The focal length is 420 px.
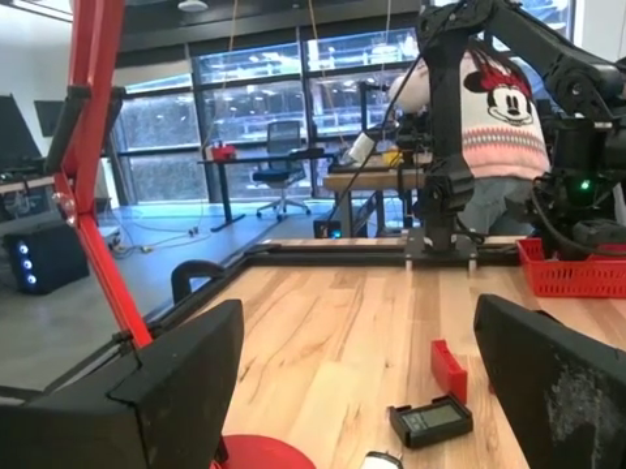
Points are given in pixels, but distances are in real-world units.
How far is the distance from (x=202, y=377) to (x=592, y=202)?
586mm

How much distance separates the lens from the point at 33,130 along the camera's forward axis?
13.361 feet

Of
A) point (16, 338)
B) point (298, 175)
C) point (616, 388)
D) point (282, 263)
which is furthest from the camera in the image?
point (298, 175)

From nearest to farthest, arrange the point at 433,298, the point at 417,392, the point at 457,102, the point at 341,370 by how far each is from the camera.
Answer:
1. the point at 417,392
2. the point at 341,370
3. the point at 433,298
4. the point at 457,102

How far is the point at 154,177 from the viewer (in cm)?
506.9

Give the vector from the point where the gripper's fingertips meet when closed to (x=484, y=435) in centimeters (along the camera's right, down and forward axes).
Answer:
(12.8, 14.6, 23.2)

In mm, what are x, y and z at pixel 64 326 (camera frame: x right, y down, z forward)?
(-1573, 584, 2703)

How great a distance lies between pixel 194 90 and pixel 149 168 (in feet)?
3.53

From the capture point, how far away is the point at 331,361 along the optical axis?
1.560 ft

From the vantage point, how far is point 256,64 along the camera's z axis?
14.911ft

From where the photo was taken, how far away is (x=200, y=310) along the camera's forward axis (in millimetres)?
655

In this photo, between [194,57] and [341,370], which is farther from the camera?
[194,57]

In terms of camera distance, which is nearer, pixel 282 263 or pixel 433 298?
pixel 433 298

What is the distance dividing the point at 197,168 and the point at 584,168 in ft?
15.57

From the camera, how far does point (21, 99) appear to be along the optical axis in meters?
4.18

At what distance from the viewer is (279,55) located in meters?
4.46

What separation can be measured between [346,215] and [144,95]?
370.1 cm

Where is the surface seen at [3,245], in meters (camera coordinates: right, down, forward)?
(-2.457, 0.089, 3.399)

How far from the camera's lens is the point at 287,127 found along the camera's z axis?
457.8cm

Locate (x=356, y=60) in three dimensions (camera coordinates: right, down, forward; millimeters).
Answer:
(447, -1767, 4281)

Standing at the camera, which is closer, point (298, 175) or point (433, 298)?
point (433, 298)

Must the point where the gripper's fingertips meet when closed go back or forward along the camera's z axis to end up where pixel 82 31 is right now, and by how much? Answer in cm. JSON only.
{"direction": "forward", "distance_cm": 13.6}

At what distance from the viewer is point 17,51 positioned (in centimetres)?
417.1

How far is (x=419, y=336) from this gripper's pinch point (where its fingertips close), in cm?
43.3

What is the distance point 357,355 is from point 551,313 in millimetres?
262

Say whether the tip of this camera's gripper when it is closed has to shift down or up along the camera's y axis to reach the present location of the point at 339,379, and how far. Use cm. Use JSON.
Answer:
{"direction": "down", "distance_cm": 13.2}

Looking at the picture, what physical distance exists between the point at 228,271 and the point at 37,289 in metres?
3.28
